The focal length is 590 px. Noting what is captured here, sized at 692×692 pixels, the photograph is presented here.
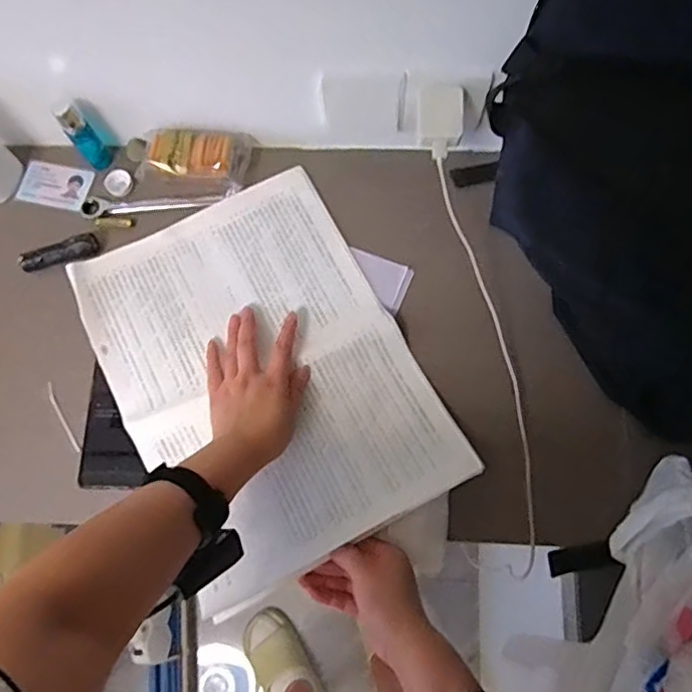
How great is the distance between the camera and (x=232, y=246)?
687 mm

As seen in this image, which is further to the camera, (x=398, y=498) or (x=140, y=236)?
(x=140, y=236)

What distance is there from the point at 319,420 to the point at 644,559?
337 millimetres

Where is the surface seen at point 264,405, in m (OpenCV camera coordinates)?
(-0.080, 0.058, 0.578)

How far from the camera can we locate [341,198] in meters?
0.702

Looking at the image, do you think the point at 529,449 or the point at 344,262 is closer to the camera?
the point at 529,449

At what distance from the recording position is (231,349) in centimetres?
62.8

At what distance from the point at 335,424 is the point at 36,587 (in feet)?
1.072

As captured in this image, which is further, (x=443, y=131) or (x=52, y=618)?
(x=443, y=131)

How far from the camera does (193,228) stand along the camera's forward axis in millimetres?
697

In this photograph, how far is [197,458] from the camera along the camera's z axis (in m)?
0.521

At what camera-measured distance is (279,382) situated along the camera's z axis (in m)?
0.594

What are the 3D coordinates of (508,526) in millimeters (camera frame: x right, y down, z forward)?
(163, 181, 594)

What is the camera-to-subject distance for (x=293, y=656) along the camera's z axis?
1.242 meters

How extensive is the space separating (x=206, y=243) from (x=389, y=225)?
0.214 metres

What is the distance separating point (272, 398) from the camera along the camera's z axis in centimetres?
58.2

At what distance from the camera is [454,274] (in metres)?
0.657

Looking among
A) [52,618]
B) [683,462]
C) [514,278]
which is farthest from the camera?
[514,278]

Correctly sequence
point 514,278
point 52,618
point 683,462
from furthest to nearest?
point 514,278
point 683,462
point 52,618

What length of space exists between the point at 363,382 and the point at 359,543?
0.167 metres

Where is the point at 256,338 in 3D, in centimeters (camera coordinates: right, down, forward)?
(-9.5, -0.8, 63.0)

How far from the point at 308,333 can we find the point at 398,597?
283mm

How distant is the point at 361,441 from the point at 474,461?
0.117 metres
